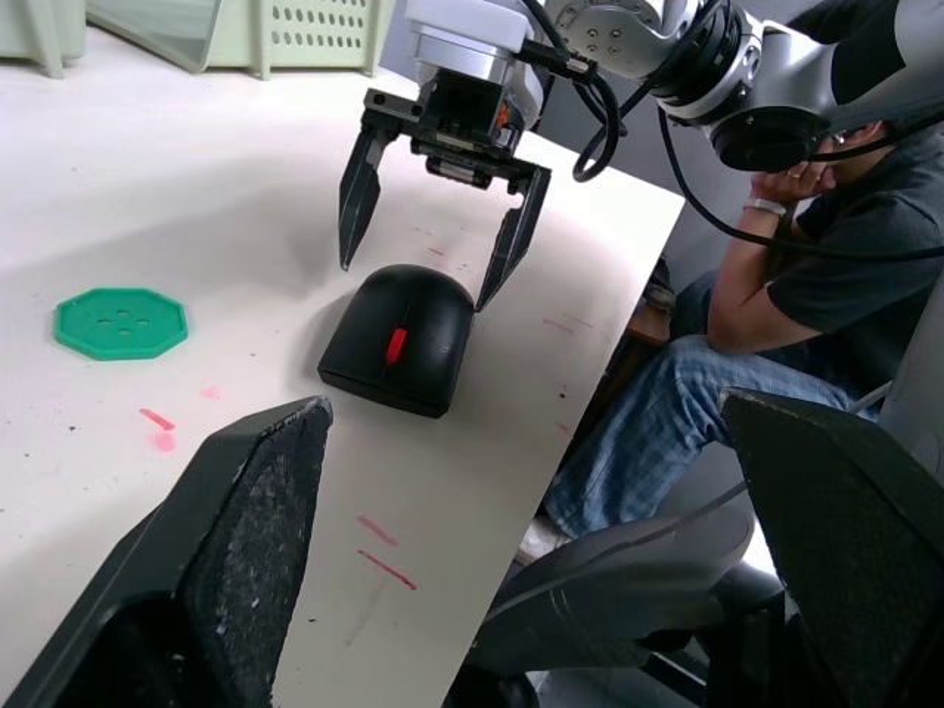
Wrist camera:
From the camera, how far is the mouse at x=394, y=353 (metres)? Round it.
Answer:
0.24 metres.
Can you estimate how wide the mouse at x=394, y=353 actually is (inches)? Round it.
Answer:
2 inches.
